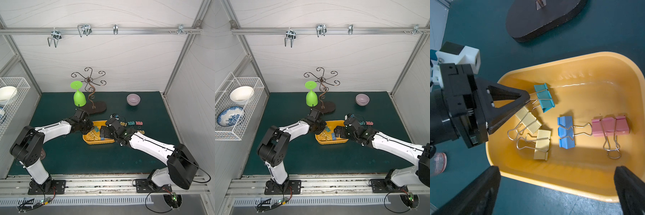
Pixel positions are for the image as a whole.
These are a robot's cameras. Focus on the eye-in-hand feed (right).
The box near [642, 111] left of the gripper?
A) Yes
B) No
B)
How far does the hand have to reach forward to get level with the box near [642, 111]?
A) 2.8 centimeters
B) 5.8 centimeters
B)
